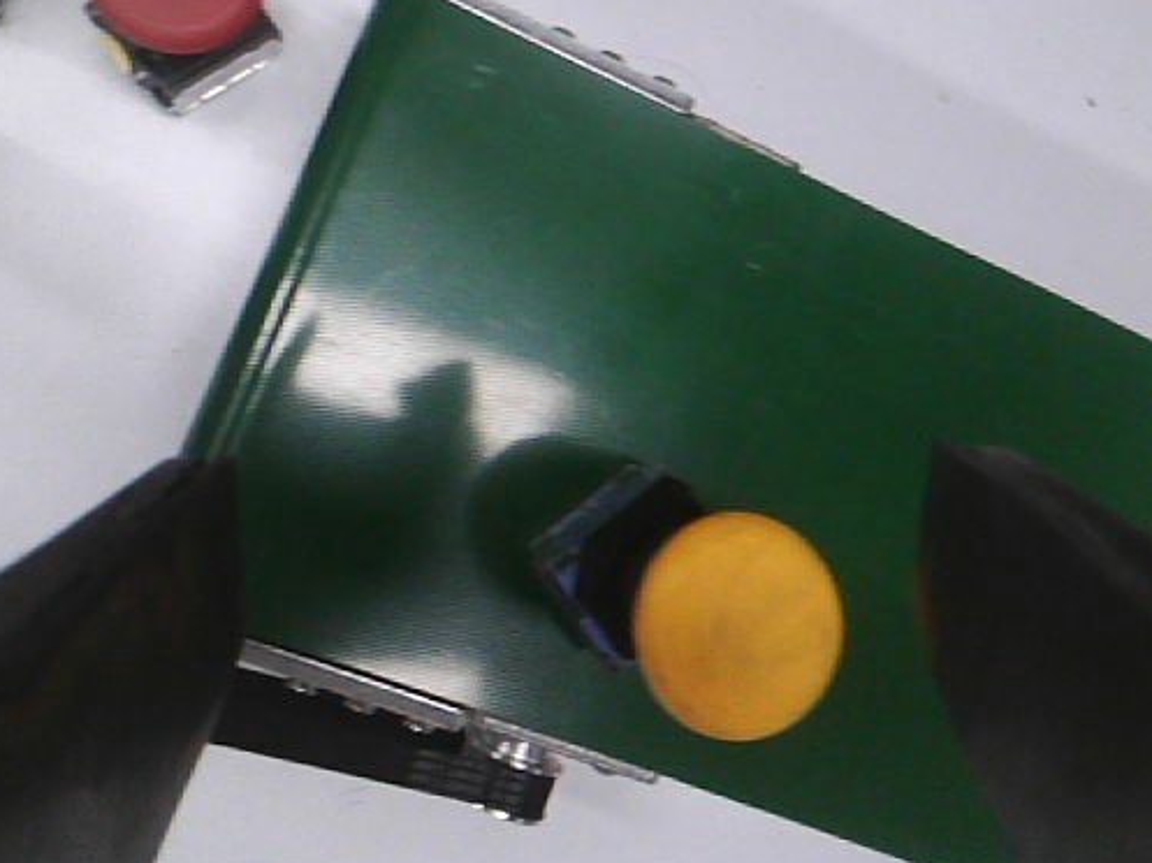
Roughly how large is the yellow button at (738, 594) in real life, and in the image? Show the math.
Actual size ≈ 3.6 cm
Endpoints: (738, 513), (738, 738)
Apparent size = 738 - 513 = 225 px
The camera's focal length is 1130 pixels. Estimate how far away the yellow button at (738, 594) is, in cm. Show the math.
Depth = focal length × actual size / apparent size = 1130 × 3.6 / 225 = 18.1 cm
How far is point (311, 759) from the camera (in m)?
0.258
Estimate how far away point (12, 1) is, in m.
0.306
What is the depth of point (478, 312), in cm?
26.4
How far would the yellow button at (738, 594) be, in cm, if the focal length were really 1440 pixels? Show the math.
Depth = focal length × actual size / apparent size = 1440 × 3.6 / 225 = 23.0 cm
